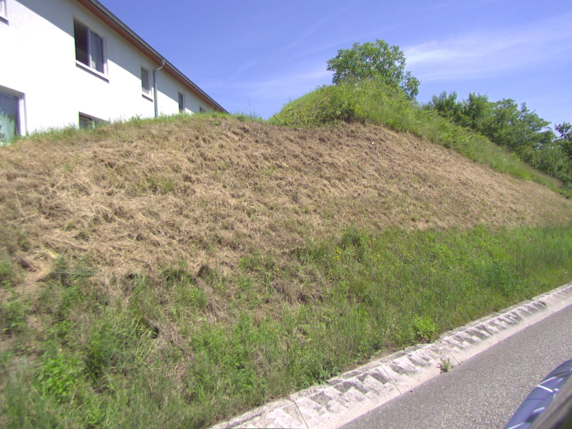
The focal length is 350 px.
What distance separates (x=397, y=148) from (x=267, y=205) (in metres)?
6.27

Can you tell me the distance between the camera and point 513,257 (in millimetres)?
7605

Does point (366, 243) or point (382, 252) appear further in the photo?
point (382, 252)

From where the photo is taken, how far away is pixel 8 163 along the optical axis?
3721mm

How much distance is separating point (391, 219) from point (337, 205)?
1107 mm

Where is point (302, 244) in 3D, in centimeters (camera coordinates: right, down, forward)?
(22, 38, 466)

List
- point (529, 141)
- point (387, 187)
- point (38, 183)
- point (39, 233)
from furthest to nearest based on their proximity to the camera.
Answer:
point (529, 141) → point (387, 187) → point (38, 183) → point (39, 233)

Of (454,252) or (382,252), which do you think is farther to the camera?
(454,252)

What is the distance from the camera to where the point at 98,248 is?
329cm

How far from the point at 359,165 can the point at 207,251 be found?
4.83 meters

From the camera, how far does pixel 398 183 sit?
8.19 meters

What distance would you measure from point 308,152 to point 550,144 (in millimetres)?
46347

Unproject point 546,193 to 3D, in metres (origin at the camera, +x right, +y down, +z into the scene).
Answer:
(14.59, -1.13, 20.91)

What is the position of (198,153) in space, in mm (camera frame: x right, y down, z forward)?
(-1389, -918, 5511)

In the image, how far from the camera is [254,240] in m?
4.36

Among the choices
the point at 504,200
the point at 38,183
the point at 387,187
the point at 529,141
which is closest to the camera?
the point at 38,183

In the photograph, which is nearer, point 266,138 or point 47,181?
point 47,181

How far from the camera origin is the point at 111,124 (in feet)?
18.1

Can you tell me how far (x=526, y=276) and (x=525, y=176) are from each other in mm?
18854

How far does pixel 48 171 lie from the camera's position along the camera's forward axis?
154 inches

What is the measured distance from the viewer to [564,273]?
7.18 meters

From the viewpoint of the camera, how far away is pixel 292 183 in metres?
6.07

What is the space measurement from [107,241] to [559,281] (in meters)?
7.53
